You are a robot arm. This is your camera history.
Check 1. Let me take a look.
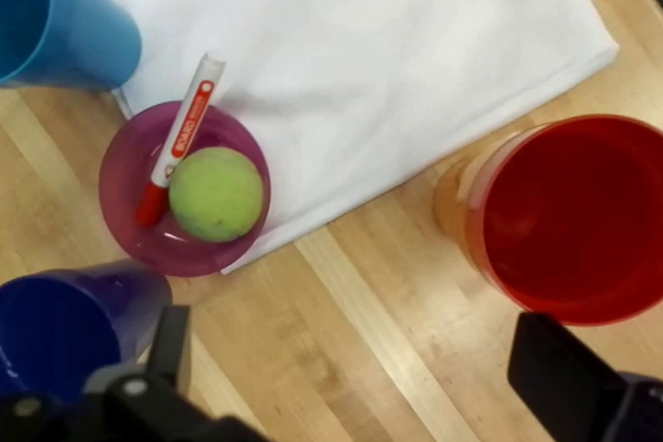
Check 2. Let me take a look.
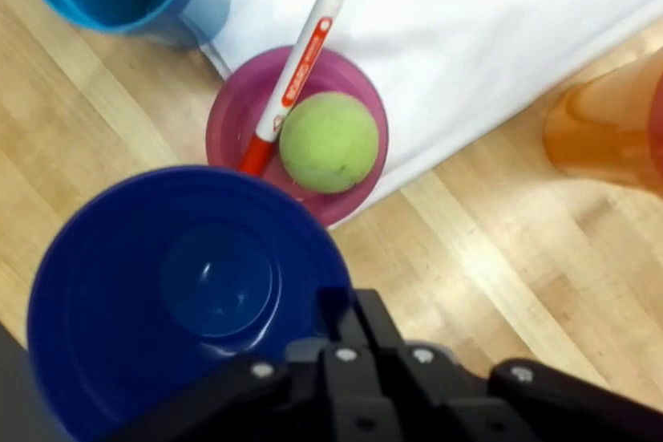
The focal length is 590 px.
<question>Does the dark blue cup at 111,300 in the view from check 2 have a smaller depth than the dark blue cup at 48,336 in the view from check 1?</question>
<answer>yes</answer>
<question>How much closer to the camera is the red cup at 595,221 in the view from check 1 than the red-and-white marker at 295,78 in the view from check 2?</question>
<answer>2.0 in</answer>
